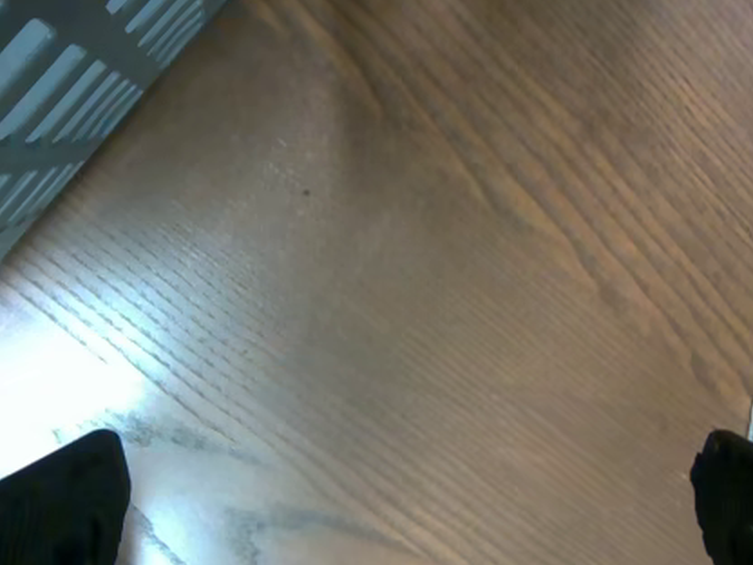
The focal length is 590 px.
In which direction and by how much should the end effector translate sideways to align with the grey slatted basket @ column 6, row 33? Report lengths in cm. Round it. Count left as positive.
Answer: 8
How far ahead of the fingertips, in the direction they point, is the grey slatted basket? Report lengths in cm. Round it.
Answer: 5
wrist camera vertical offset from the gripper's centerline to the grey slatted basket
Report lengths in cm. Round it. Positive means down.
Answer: -6
